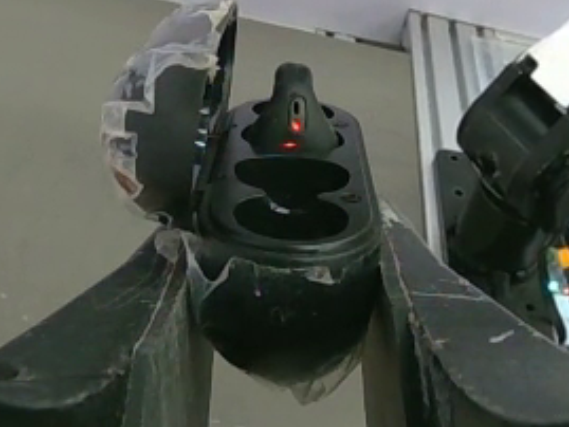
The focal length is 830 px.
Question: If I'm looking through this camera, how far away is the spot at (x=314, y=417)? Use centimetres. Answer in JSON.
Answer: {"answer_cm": 49.5}

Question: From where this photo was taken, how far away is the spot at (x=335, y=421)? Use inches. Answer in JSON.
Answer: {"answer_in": 19.5}

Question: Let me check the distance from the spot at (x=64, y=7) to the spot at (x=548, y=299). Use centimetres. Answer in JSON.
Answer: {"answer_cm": 46.4}

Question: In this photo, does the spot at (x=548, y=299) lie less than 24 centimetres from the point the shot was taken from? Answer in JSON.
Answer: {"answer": false}

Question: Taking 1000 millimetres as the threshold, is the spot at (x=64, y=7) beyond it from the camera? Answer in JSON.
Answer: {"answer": false}

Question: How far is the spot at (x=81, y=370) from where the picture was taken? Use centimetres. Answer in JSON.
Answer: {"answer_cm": 7.7}

